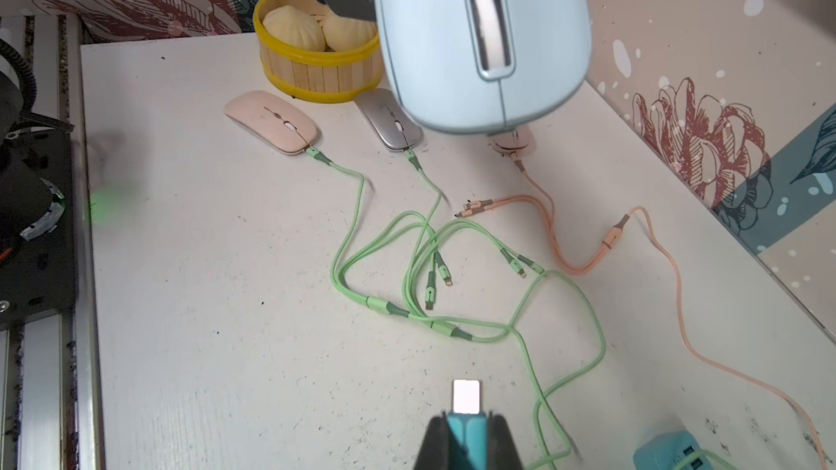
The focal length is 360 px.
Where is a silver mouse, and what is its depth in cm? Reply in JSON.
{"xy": [388, 124], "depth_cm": 46.4}
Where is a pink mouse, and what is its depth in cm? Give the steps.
Pixel: (272, 124)
Endpoints: (237, 96), (312, 145)
Span in the image = sqrt((312 - 237)**2 + (145 - 96)**2) = 90 px
Physical span ~ 11.2 cm
Depth = focal length * physical span / span in the image = 360 * 11.2 / 90 = 44.8 cm
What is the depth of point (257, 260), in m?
0.352
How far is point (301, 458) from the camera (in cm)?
27.8
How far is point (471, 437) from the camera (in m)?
0.085
